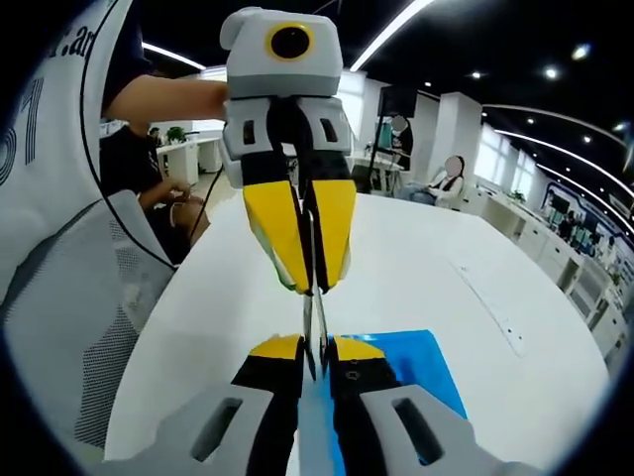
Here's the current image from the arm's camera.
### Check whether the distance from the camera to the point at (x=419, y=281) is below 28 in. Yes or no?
Yes

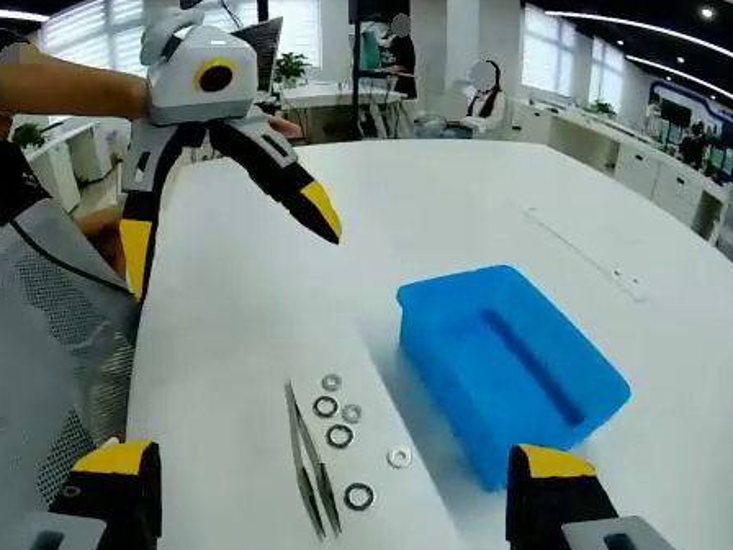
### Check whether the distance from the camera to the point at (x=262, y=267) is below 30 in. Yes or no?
Yes

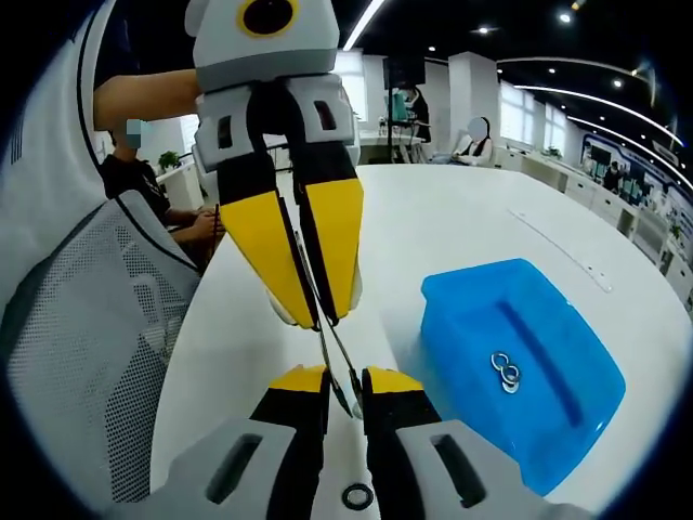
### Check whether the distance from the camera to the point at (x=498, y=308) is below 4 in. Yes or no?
No

